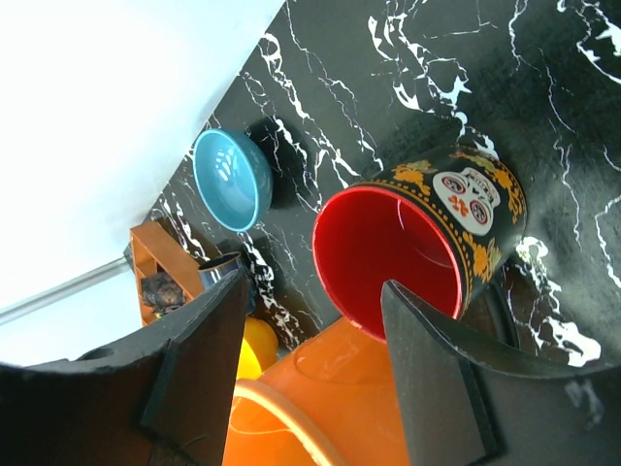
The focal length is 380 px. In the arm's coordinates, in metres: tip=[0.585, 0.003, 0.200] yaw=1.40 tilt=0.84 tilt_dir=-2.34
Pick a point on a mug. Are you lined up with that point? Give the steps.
Mug: pixel (434, 223)
Where the gripper would land if lowered straight down: (486, 181)
Offset right in the image ≈ 0.013 m, ignoring height (the point only appears left of the landing spot because of the viewpoint)
Offset up in the image ≈ 0.006 m, ignoring height (the point only appears below the landing spot because of the viewpoint)
Image right, in the arm's axes = (cos(yaw), sin(yaw)) = (cos(1.40), sin(1.40)) = (0.170, 0.985)
Image up, in the arm's axes = (-sin(yaw), cos(yaw)) = (-0.985, 0.170)
Move = offset right * image right + offset up * image up = 0.013 * (0.170, 0.985) + 0.006 * (-0.985, 0.170) = (-0.004, 0.014) m
Target = tip + move = (0.585, 0.003) + (-0.004, 0.014) = (0.581, 0.017) m
Length of the move = sqrt((-0.004)^2 + 0.014^2) = 0.015 m
Lined up (within 0.02 m)? 0.015 < 0.02, so yes
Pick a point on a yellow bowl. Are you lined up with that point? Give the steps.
Yellow bowl: pixel (259, 345)
Where the gripper would land if lowered straight down: (486, 181)
Offset right in the image ≈ -0.247 m
Offset up in the image ≈ -0.272 m
Image right, in the arm's axes = (cos(yaw), sin(yaw)) = (cos(1.40), sin(1.40)) = (0.170, 0.985)
Image up, in the arm's axes = (-sin(yaw), cos(yaw)) = (-0.985, 0.170)
Move = offset right * image right + offset up * image up = -0.247 * (0.170, 0.985) + (-0.272) * (-0.985, 0.170) = (0.226, -0.290) m
Target = tip + move = (0.585, 0.003) + (0.226, -0.290) = (0.811, -0.287) m
Length of the move = sqrt(0.226^2 + (-0.290)^2) = 0.368 m
Lined up (within 0.02 m)? 0.368 >= 0.02, so no
